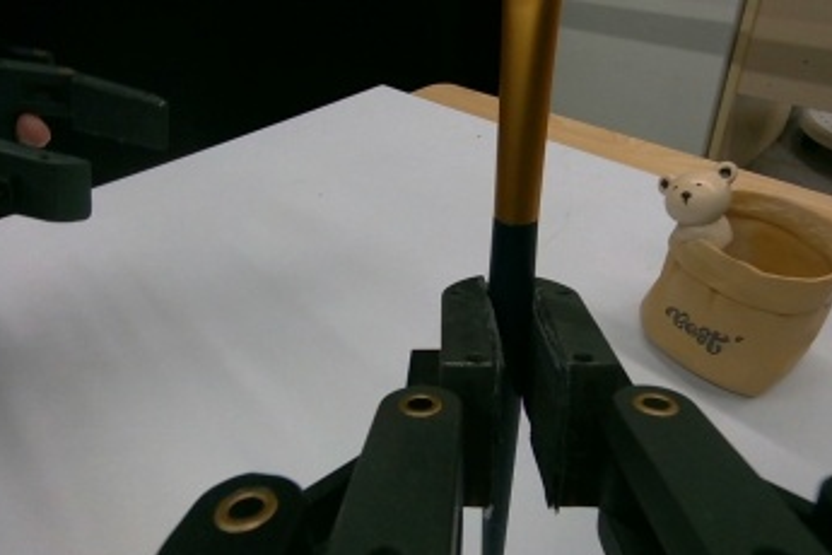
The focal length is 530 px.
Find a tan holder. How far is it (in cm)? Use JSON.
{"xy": [739, 298], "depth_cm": 22.8}
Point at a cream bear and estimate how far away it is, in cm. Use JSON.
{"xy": [695, 191], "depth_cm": 22.7}
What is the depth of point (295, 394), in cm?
28.0
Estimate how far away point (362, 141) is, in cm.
53.1
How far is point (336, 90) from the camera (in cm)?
128.3
